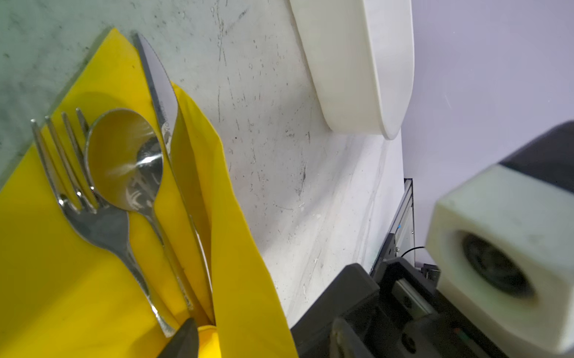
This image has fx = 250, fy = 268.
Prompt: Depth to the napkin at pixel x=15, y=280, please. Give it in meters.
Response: Approx. 0.085 meters

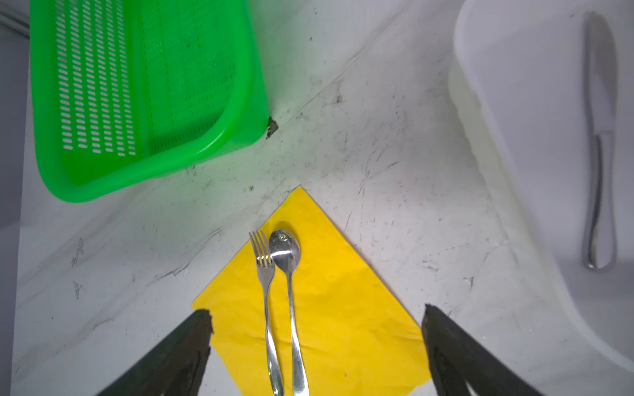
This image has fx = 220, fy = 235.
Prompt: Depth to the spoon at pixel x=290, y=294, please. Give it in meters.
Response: Approx. 0.238 meters

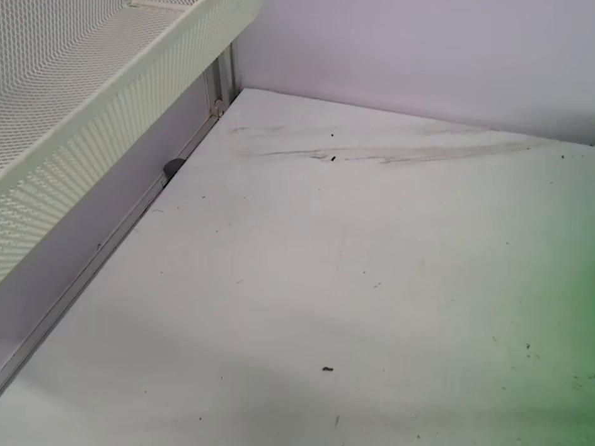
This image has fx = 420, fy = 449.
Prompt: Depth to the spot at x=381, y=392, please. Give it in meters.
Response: Approx. 0.256 meters

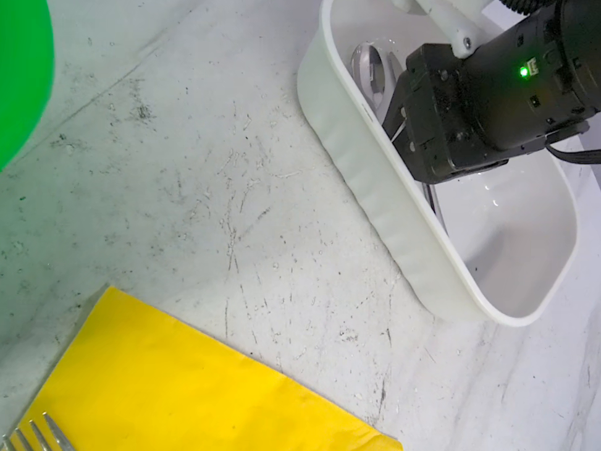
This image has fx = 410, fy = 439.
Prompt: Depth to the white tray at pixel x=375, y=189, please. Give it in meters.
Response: Approx. 0.278 meters

